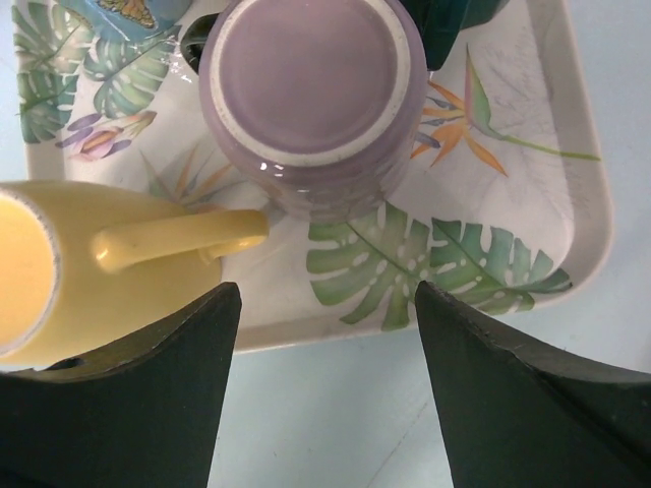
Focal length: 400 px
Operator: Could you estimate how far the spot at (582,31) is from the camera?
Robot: 22.1 cm
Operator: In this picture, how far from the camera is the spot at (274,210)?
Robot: 22.2 cm
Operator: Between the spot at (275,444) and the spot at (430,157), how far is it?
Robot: 17.9 cm
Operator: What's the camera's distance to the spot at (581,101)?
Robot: 20.3 cm
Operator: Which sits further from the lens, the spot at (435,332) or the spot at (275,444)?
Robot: the spot at (275,444)
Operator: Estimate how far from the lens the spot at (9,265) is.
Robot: 12.5 cm
